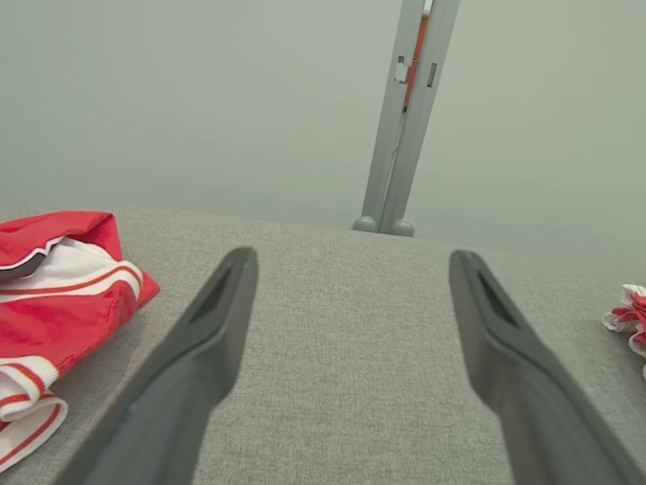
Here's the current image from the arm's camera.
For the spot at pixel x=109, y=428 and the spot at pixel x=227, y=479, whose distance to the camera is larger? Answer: The spot at pixel x=227, y=479.
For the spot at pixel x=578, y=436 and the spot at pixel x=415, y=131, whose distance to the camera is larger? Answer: The spot at pixel x=415, y=131.
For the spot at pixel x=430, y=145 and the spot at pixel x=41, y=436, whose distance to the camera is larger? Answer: The spot at pixel x=430, y=145.
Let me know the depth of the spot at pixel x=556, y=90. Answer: 0.699 meters.
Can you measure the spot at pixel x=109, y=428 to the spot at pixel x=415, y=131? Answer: 0.716 meters.
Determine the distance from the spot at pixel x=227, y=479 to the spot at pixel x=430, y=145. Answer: 0.628 meters.
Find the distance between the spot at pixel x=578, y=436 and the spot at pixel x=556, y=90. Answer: 0.762 meters.
